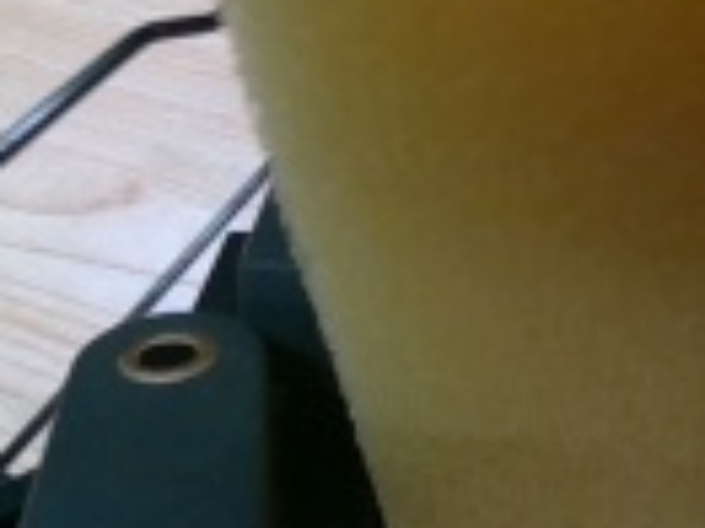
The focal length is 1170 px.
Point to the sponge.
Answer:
[702, 29]

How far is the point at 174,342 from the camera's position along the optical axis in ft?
0.256

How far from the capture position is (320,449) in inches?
3.13

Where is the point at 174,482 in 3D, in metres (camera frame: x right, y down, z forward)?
(-0.009, 0.011, 0.064)

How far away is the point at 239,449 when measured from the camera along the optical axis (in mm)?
67

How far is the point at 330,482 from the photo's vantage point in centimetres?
8.1

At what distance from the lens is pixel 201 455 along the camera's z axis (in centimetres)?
6.7

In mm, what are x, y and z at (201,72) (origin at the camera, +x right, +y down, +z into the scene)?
(-31, -41, 252)

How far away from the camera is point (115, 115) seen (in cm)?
24.9

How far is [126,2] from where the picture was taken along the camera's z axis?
271 millimetres

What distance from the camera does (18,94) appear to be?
25.8 cm
